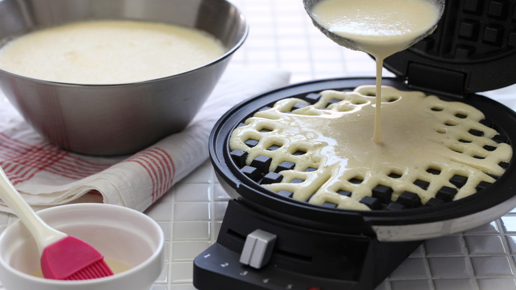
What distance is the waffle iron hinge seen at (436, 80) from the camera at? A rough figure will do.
78 centimetres

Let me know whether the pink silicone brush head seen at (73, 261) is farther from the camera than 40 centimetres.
yes

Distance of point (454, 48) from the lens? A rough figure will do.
78 centimetres

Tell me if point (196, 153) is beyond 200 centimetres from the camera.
no

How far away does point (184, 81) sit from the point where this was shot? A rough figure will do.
76 centimetres

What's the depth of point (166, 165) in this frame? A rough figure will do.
76 centimetres

